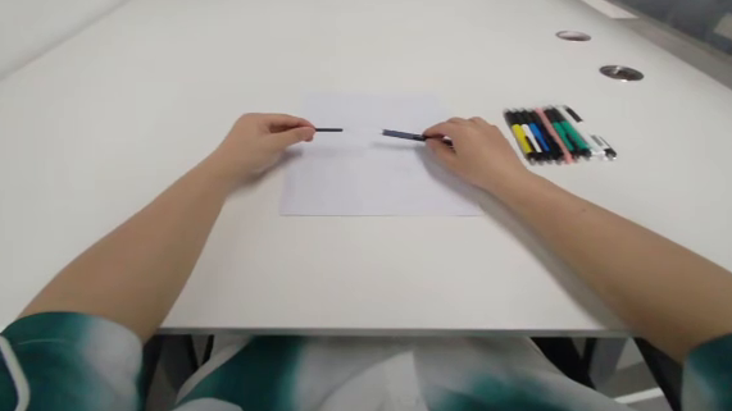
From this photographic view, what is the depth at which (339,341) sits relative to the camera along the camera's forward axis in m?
0.416

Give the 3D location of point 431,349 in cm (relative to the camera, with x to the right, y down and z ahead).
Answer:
(5.8, 16.3, 41.3)

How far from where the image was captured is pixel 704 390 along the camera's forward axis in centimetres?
29.8

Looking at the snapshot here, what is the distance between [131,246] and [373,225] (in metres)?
0.217

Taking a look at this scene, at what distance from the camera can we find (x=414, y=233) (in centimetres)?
42.2

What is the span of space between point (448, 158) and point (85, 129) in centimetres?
48.3

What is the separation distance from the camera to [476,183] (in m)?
0.417

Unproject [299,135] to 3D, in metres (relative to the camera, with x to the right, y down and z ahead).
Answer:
(-0.075, -0.106, 0.439)

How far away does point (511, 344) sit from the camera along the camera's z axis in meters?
0.447

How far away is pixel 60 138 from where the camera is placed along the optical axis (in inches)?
19.79

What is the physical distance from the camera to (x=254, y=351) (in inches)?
16.25

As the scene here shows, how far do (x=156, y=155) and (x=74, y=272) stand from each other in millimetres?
238

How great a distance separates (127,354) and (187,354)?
0.986ft

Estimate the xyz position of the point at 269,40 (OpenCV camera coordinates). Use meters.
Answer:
(-0.202, -0.456, 0.750)

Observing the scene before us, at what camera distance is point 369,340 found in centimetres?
41.5

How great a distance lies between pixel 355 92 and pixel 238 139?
0.899 ft

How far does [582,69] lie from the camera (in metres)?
0.683

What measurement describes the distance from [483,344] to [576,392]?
0.089 meters
